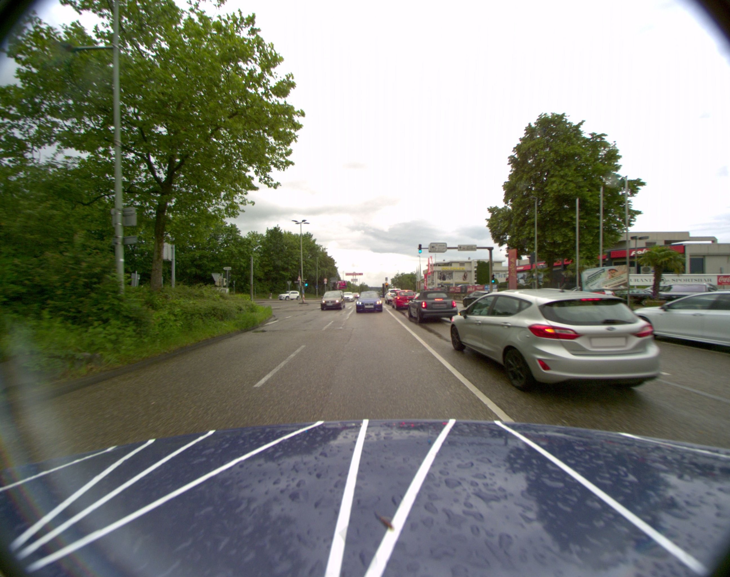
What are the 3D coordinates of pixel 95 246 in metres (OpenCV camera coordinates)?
(-7.62, -1.25, 7.20)

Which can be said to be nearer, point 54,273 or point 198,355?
point 54,273

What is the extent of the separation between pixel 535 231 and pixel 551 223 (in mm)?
1760

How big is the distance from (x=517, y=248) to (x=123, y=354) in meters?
32.1

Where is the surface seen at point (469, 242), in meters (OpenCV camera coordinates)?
(9.74, -4.67, 24.32)

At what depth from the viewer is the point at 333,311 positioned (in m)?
20.5

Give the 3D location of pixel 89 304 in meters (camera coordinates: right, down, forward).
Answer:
(-6.11, 0.30, 5.67)

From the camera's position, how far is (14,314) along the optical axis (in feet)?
15.9

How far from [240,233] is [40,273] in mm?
47110

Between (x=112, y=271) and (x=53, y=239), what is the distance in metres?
2.85

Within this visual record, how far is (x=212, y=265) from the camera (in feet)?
137

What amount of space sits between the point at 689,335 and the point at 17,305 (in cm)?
1563

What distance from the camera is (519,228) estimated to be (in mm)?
25442

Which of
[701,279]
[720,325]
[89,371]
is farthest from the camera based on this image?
[701,279]

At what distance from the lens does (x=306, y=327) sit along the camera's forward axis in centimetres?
1187

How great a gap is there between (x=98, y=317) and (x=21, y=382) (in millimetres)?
1979

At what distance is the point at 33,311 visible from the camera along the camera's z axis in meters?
5.14

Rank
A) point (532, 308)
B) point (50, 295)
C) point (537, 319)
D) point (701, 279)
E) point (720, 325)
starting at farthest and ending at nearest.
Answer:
point (701, 279)
point (720, 325)
point (50, 295)
point (532, 308)
point (537, 319)

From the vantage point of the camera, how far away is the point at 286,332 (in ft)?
34.9

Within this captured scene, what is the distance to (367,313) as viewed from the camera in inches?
679

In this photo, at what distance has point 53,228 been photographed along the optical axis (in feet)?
23.0

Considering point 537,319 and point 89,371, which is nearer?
point 537,319
